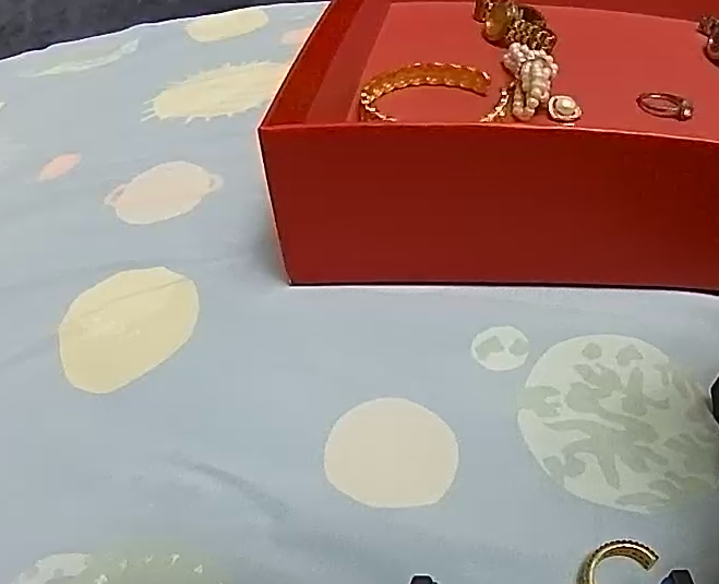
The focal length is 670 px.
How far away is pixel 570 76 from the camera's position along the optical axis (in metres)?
0.277

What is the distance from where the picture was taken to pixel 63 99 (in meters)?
0.313

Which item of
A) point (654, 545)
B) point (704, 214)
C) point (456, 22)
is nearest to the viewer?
point (654, 545)

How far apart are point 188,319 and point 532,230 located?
9.5 centimetres

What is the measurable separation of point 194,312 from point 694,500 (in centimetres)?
13.8

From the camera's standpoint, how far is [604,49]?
0.299m

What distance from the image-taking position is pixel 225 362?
17.1 cm

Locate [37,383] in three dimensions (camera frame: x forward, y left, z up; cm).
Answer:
(17.5, 9.2, -2.0)

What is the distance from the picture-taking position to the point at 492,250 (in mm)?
173

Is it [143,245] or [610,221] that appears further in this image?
[143,245]

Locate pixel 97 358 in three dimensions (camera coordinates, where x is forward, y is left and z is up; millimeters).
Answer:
(179, 74, -15)

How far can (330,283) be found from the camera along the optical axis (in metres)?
0.188

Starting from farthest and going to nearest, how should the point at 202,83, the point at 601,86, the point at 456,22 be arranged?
the point at 456,22, the point at 202,83, the point at 601,86

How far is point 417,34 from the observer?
31.8 centimetres

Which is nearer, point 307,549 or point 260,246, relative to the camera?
point 307,549

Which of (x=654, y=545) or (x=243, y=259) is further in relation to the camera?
(x=243, y=259)

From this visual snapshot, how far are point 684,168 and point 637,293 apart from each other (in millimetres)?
42

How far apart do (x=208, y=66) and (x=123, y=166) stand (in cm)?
8.9

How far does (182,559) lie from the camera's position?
132 mm

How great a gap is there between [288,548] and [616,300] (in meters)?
0.107

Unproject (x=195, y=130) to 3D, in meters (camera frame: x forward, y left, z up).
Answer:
(0.266, 0.069, 0.066)

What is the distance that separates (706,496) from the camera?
0.418 feet
